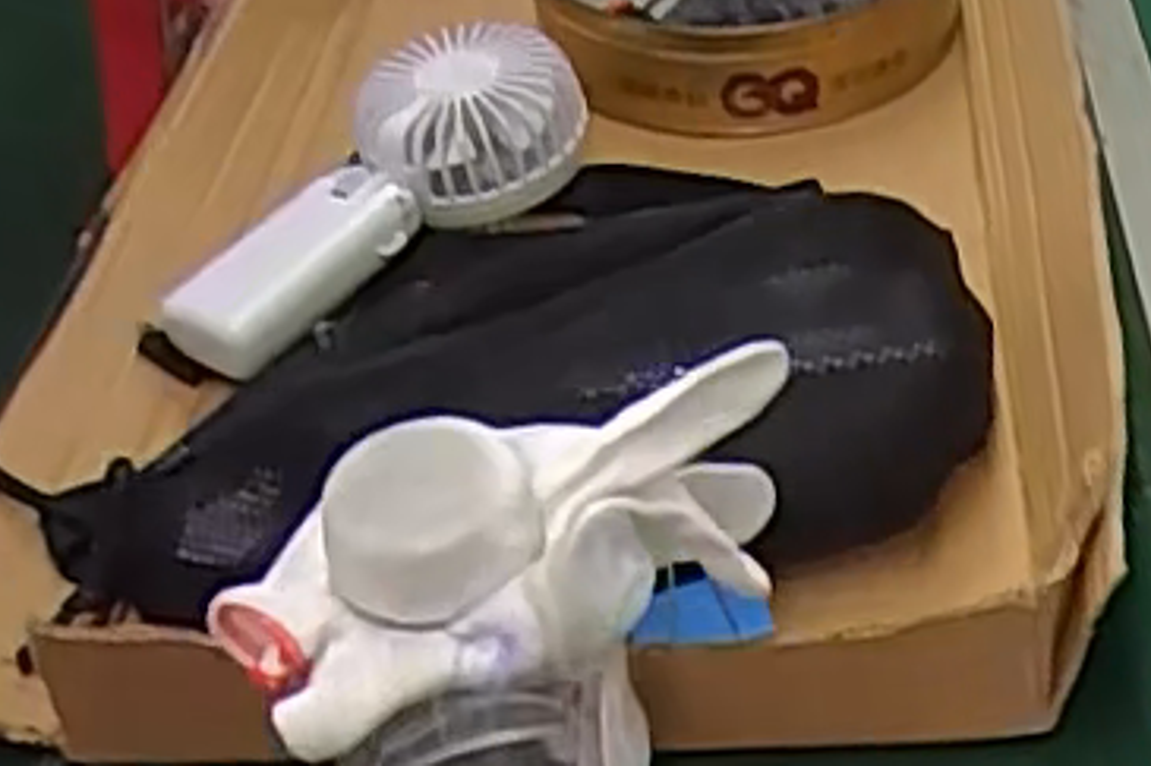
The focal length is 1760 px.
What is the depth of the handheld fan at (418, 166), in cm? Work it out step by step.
Endpoints: (153, 325), (575, 71)
Actual size: about 18.2 cm
Size in the image = sqrt((575 - 153)^2 + (325 - 71)^2) = 493 px
Distance = focal length * actual size / size in the image = 1760 * 18.2 / 493 = 65.0 cm
